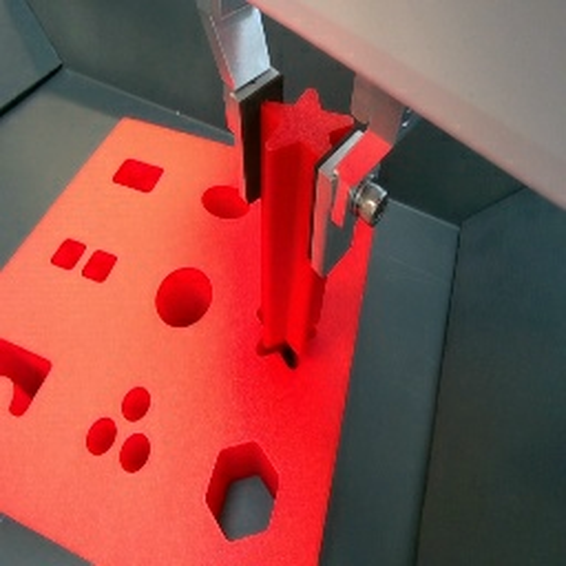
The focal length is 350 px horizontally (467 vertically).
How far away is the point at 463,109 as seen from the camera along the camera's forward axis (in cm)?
6.5

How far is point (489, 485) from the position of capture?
7.37 inches

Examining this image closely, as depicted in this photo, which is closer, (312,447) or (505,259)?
(312,447)

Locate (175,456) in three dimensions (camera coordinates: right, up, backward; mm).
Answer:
(-51, -66, -175)

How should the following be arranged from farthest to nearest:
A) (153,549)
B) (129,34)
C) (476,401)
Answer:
(129,34)
(476,401)
(153,549)

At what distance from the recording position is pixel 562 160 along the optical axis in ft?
0.19

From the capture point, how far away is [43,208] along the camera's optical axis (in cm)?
32.1

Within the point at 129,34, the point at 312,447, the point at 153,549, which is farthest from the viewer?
the point at 129,34

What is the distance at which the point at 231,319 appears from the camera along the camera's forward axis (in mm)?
213

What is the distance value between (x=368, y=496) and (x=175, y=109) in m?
0.35

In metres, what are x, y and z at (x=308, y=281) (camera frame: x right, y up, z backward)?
(0.014, 0.000, -0.156)

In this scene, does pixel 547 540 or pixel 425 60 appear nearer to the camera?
pixel 425 60

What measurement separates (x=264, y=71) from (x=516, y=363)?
19.9 centimetres

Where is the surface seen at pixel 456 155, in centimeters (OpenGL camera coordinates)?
(15.4, 8.2, -29.3)

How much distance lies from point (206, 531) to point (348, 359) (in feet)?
0.33

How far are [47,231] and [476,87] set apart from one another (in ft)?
0.88

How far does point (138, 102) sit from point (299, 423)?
1.158 ft

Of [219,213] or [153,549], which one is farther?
[219,213]

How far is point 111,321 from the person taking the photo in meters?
0.21

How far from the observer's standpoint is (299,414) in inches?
7.35

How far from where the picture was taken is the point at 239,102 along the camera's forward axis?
12.9cm

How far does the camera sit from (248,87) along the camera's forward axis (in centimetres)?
13.3

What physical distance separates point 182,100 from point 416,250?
27.9 cm
